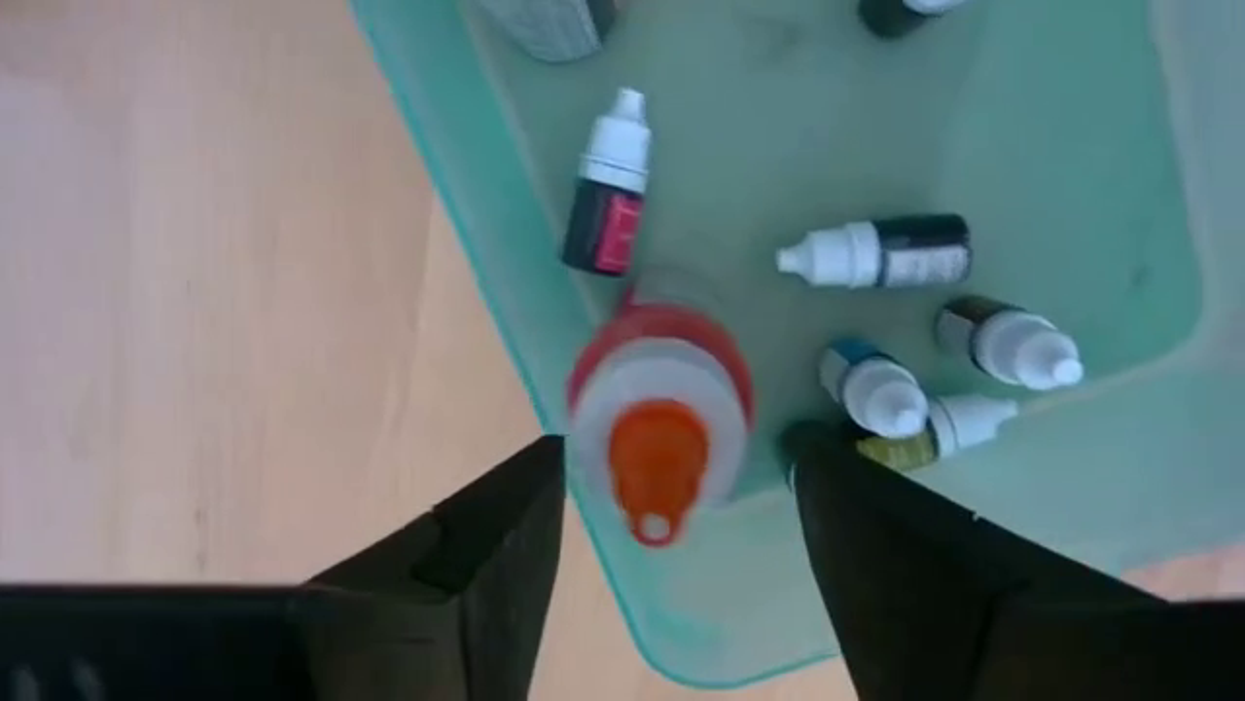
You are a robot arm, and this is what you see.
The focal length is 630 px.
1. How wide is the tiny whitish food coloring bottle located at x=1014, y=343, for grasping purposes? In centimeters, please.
~1.8 centimeters.
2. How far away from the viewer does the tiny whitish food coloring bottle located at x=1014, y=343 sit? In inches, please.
~5.8 inches.
